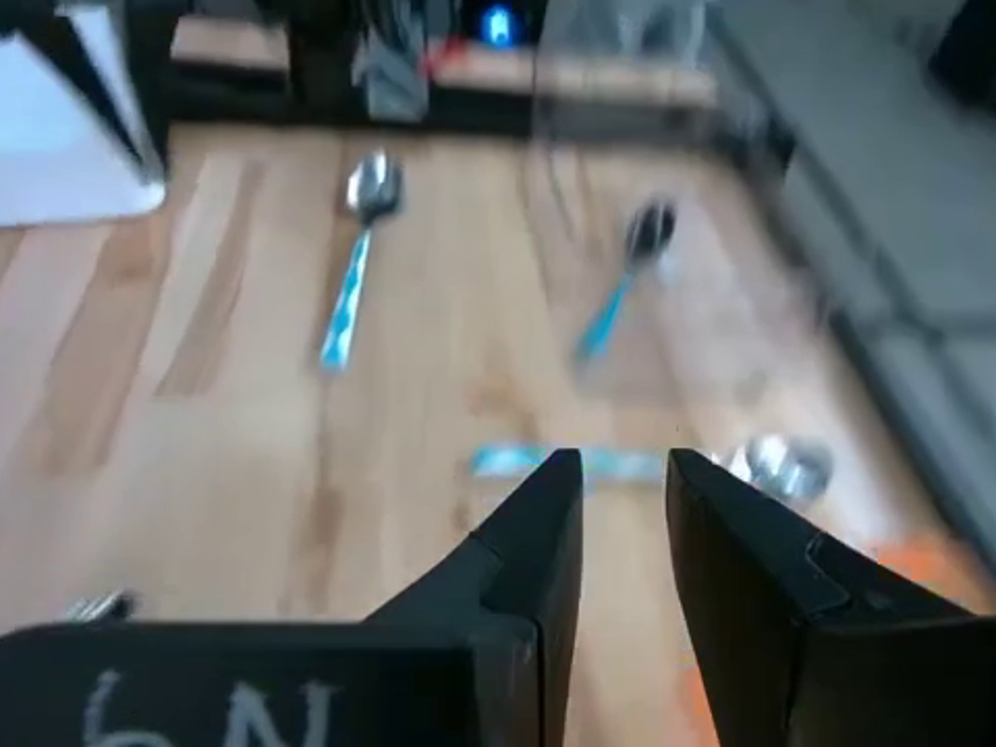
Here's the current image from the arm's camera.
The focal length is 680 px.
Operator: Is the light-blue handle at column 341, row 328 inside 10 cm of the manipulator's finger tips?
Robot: No.
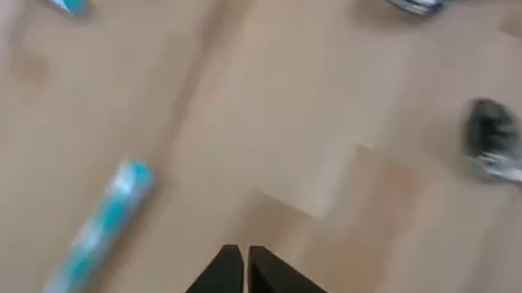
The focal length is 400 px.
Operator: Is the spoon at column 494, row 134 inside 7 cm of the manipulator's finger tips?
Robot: No.
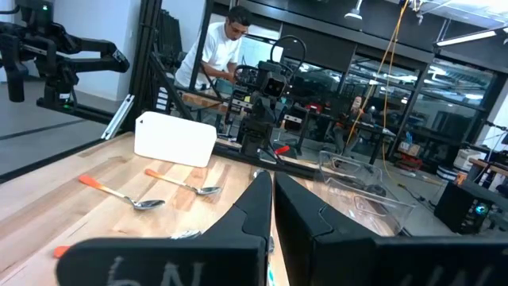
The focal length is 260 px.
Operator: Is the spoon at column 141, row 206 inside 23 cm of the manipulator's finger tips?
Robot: No.
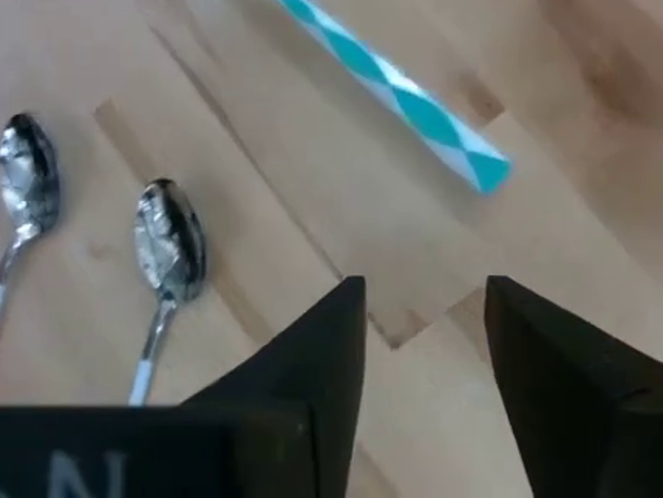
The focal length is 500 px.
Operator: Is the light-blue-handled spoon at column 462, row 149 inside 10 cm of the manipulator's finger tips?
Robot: Yes.
